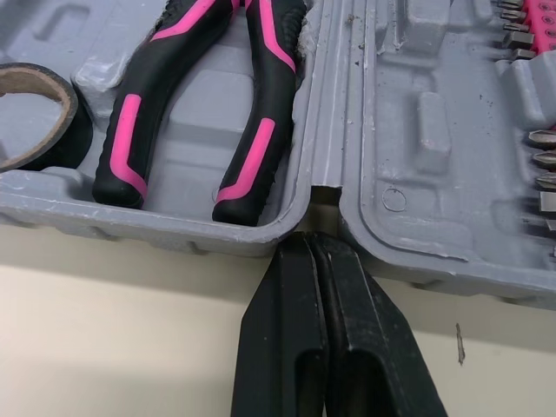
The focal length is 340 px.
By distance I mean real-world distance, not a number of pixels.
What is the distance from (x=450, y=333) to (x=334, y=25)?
10.4 centimetres

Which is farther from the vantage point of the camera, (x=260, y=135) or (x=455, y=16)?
(x=455, y=16)

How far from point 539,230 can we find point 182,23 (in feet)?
0.419

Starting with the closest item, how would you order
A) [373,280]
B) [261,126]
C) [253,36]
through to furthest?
[373,280] < [261,126] < [253,36]

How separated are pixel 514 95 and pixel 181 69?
114 millimetres

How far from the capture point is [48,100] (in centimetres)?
10.9

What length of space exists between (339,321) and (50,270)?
8.6 cm

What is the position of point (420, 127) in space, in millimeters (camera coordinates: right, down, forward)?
(45, -26, 110)

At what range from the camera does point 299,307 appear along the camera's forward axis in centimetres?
6.3

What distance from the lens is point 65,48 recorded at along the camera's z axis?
0.125 m

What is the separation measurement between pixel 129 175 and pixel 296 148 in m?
0.045

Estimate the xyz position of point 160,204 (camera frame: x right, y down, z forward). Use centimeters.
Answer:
(-3.5, -0.2, 10.3)

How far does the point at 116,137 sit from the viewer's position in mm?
92

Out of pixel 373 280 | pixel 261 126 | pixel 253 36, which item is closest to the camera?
pixel 373 280

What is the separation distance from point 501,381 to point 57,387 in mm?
114

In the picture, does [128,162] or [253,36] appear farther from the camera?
[253,36]

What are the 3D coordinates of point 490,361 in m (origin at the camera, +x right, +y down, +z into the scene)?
(0.057, 0.041, 0.092)

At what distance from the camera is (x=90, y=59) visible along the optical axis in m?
0.108

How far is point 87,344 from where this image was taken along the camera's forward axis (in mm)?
91

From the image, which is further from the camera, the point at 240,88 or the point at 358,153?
the point at 240,88

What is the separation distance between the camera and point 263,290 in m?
0.076

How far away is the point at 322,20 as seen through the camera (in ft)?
0.390

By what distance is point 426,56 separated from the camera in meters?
0.130
